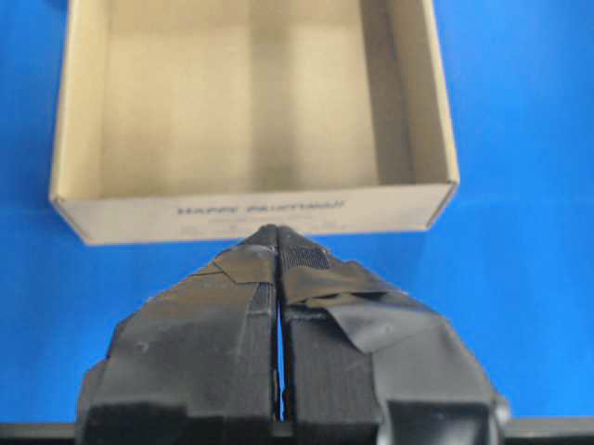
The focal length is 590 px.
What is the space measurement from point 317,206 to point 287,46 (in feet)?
0.447

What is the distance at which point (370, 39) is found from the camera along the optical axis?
392 millimetres

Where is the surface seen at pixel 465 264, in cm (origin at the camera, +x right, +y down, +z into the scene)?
(10.2, 2.6, 33.6)

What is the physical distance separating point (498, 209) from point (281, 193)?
0.142 meters

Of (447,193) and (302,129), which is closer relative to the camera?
(447,193)

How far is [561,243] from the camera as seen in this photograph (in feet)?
1.123

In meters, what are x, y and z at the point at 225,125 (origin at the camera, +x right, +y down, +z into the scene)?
(-0.038, -0.058, 0.364)

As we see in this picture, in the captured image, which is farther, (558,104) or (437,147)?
(558,104)

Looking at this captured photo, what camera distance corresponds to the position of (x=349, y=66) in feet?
1.257

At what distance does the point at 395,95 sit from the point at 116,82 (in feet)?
0.584

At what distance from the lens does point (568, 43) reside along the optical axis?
1.304 feet

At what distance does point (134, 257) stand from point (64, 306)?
4.5 centimetres

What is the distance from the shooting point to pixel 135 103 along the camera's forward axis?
14.55 inches

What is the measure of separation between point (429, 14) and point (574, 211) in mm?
145

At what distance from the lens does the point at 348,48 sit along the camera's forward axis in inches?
15.30

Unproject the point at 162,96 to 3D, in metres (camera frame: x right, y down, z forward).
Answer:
(-0.078, -0.077, 0.372)

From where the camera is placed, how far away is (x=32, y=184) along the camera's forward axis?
350 mm

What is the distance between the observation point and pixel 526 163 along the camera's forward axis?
1.188 feet

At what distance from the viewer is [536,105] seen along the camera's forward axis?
0.378 m

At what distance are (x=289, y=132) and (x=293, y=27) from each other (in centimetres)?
8.1
